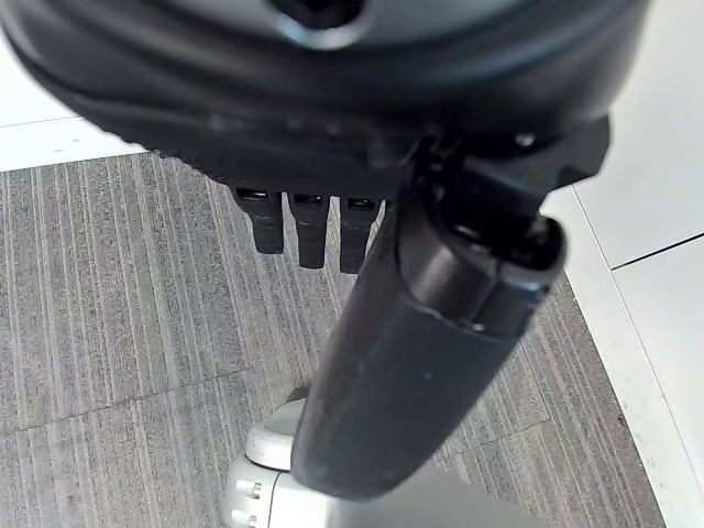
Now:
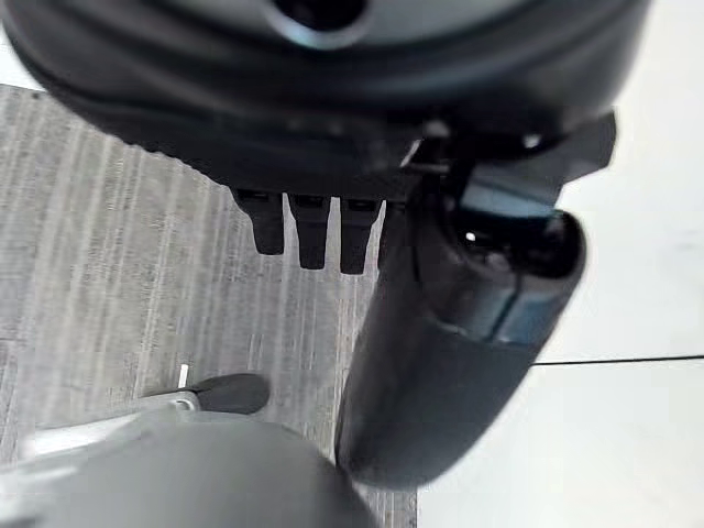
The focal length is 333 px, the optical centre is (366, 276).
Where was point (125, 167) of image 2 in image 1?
hidden
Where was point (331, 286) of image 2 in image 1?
hidden
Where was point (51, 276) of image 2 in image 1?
[248, 306]
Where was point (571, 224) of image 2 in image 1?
on the gripper
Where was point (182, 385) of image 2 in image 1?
hidden
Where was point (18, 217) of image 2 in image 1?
[199, 266]
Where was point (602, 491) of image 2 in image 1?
out of view
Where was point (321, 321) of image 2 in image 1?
hidden
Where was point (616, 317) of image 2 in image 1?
out of view
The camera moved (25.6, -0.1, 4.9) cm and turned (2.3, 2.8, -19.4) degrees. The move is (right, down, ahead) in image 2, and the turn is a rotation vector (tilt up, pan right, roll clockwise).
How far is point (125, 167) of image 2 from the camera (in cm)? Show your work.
In image 1: hidden, so can't triangulate
Depth ≈ 60.4 cm
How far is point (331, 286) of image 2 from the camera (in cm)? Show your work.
In image 1: hidden, so can't triangulate
Depth ≈ 66.8 cm
